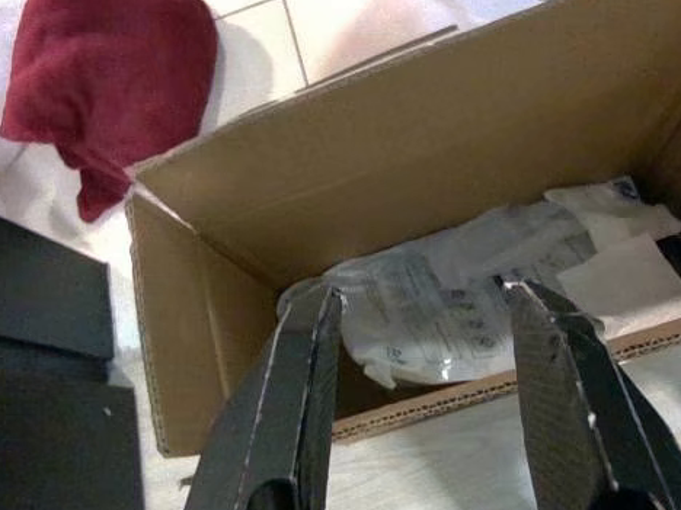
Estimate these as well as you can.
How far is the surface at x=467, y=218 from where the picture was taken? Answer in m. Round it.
Depth: 0.60 m.
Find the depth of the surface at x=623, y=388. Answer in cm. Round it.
The depth is 8 cm.
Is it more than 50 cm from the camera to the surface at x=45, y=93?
Yes.
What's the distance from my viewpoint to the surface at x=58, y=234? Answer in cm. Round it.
The surface at x=58, y=234 sits about 91 cm away.
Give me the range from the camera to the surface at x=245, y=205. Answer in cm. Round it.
Roughly 46 cm.
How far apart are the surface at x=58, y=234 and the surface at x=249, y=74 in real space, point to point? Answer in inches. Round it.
Around 15 in.
